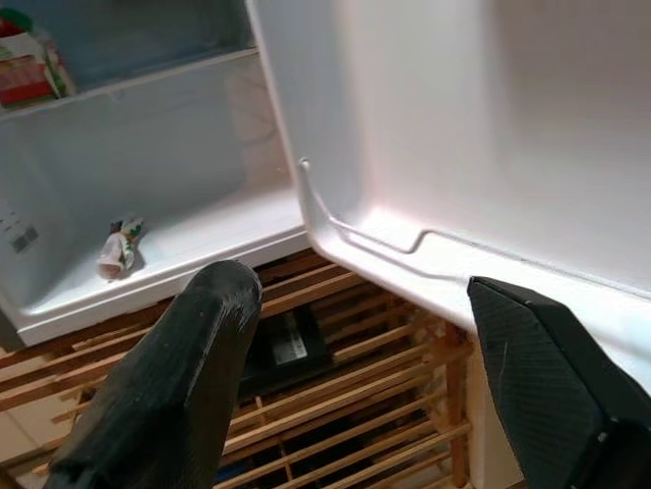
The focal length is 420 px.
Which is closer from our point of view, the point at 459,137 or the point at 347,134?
the point at 459,137

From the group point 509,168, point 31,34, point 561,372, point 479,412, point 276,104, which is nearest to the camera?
point 561,372

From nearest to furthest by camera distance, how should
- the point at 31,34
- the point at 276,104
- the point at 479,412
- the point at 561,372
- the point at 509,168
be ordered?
the point at 561,372
the point at 509,168
the point at 276,104
the point at 31,34
the point at 479,412

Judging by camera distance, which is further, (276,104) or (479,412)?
(479,412)

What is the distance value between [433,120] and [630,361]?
7.13 inches

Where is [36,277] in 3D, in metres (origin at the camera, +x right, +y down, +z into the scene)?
(-0.334, 0.036, 0.466)

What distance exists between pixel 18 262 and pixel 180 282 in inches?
7.10

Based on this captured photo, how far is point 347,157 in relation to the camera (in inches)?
13.40

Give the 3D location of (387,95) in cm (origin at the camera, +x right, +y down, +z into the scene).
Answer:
(4.2, -11.0, 30.2)

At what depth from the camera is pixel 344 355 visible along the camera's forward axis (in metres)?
0.588

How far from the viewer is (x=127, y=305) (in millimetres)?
451

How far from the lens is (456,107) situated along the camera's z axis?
266 mm

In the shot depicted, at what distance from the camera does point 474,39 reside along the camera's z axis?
23.7cm

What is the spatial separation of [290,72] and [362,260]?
0.495ft

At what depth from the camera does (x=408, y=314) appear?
0.631 meters

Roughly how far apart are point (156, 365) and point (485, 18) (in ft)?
0.810

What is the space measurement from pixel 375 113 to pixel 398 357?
369mm

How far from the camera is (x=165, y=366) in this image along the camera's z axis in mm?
62

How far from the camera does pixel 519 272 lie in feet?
0.847

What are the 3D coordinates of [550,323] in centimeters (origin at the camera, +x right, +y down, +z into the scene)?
(3.8, 1.3, 7.1)

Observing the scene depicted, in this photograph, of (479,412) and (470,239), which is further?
(479,412)

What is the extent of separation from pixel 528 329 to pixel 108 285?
467 millimetres

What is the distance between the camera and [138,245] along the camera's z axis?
509mm
